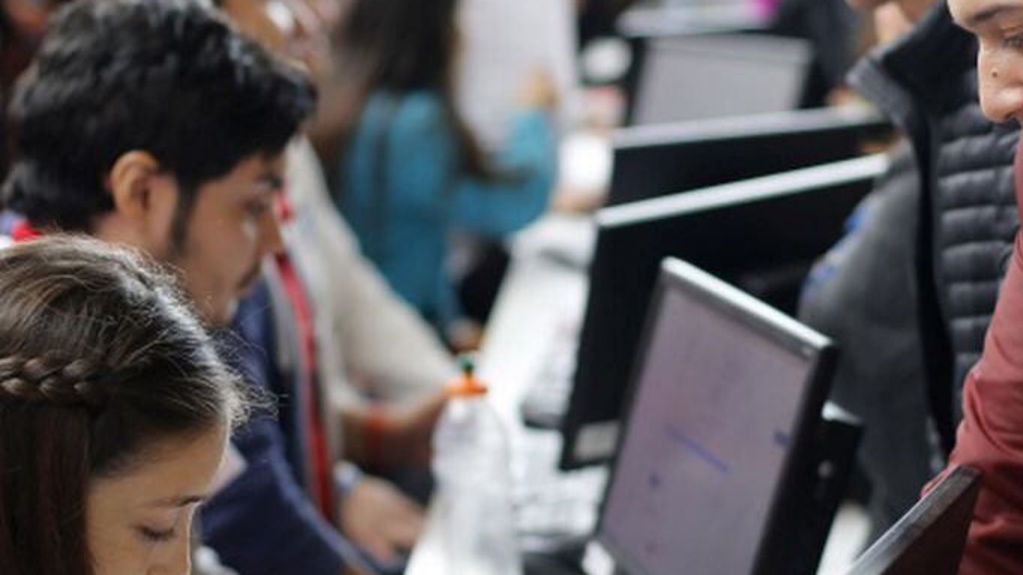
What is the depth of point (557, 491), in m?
2.55
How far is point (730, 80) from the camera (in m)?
3.95
